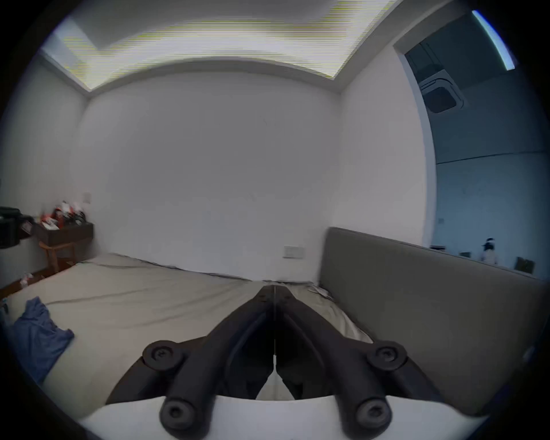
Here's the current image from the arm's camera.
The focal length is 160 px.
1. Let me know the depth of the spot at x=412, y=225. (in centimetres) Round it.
around 58 centimetres
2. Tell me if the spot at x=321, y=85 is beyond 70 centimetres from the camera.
yes
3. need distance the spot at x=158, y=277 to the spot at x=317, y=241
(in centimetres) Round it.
around 126 centimetres
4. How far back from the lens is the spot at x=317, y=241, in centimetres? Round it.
around 131 centimetres
